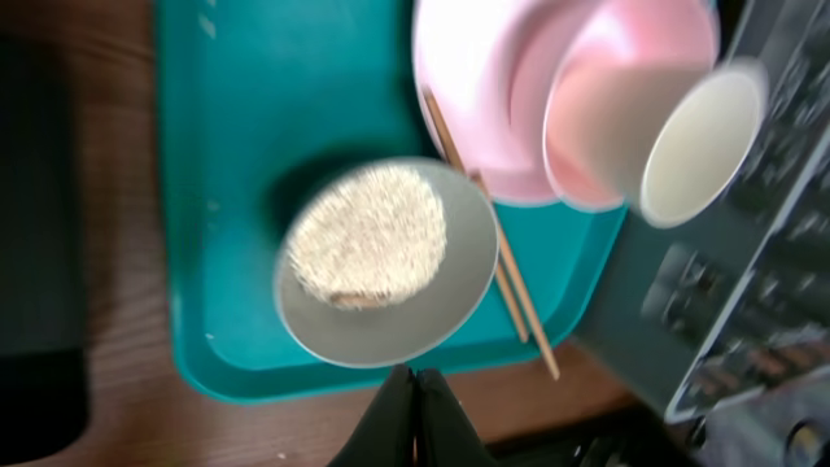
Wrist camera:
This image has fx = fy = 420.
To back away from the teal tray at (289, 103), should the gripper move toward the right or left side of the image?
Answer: right
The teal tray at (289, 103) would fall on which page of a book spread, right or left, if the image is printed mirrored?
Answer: right
